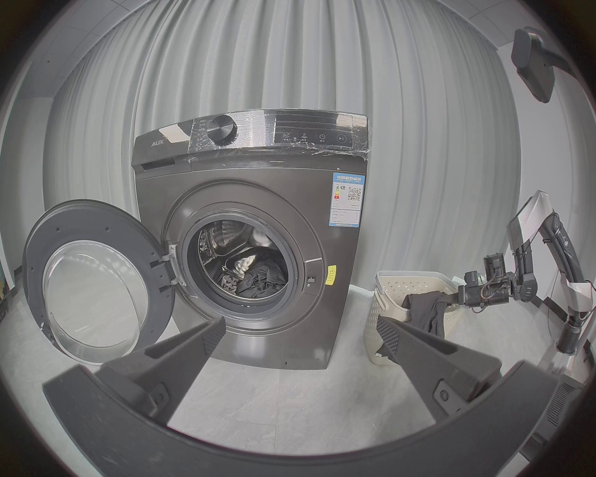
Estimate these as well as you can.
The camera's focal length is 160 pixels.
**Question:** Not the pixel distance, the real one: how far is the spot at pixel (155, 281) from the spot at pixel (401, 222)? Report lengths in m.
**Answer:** about 1.221 m

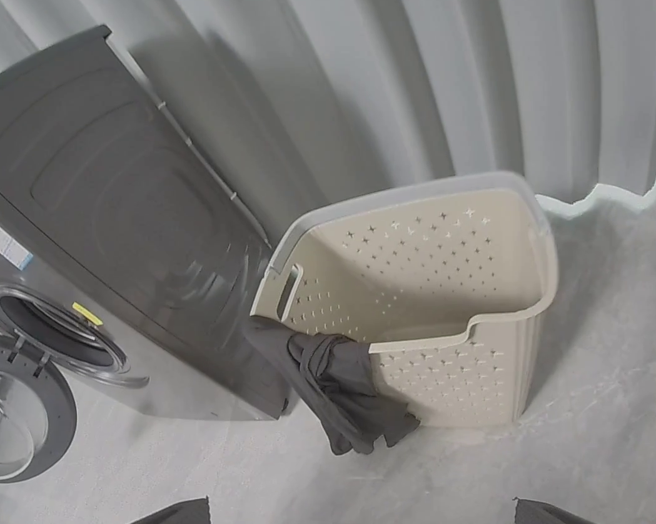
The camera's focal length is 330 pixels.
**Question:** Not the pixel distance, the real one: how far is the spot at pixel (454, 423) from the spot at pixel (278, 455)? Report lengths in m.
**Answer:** about 0.417 m

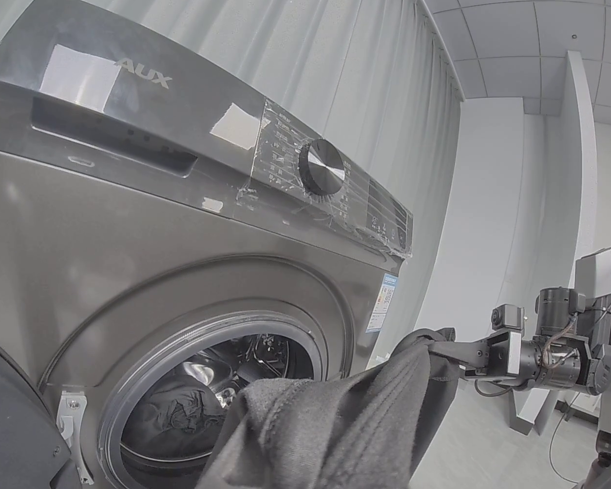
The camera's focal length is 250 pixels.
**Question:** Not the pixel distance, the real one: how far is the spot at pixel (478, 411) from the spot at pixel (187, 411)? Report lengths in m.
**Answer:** about 1.949 m

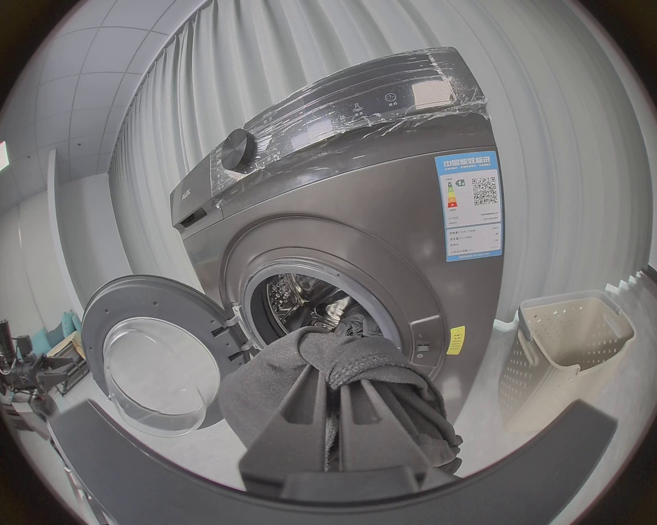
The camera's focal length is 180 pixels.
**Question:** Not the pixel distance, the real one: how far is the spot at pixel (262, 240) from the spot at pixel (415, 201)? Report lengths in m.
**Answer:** about 0.227 m

